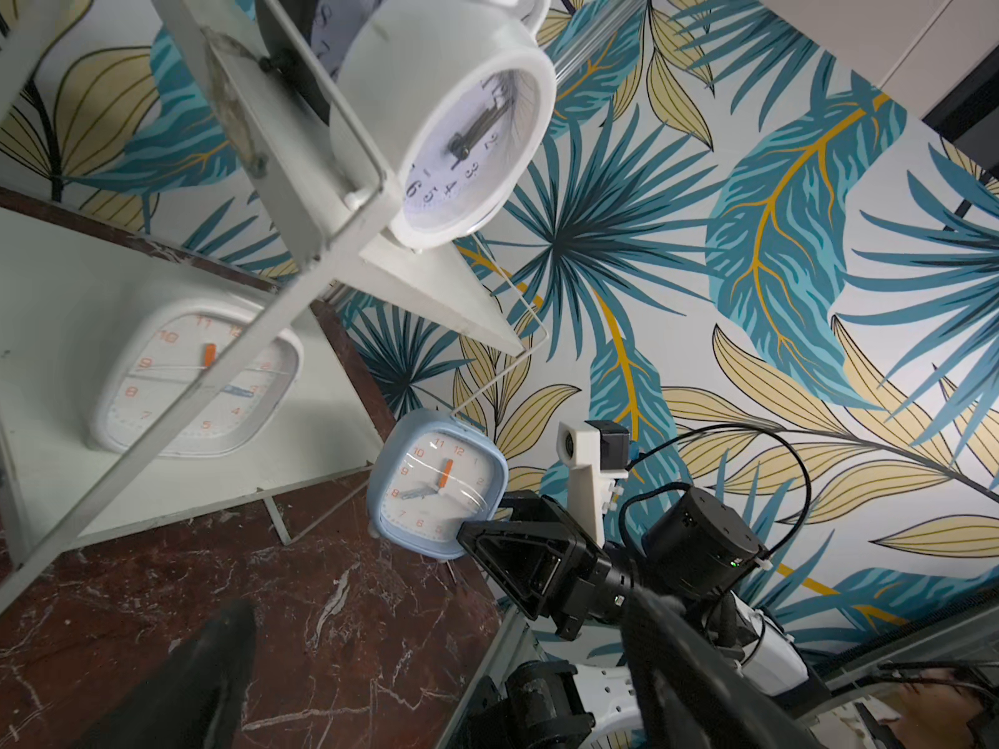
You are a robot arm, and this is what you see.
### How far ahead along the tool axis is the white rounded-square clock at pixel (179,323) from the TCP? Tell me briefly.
About 12.3 cm.

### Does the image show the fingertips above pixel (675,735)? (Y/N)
Y.

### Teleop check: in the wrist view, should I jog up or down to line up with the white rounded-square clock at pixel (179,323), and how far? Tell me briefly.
1.9 cm up relative to the gripper axis.

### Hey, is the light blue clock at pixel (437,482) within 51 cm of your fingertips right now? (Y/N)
Y

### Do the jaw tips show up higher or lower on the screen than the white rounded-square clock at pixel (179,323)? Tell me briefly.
In the 2D image, the jaw tips appear lower than the white rounded-square clock at pixel (179,323).

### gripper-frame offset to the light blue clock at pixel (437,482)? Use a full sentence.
It's 0.1 cm left, 11.6 cm down and 17.6 cm forward in the gripper's frame.

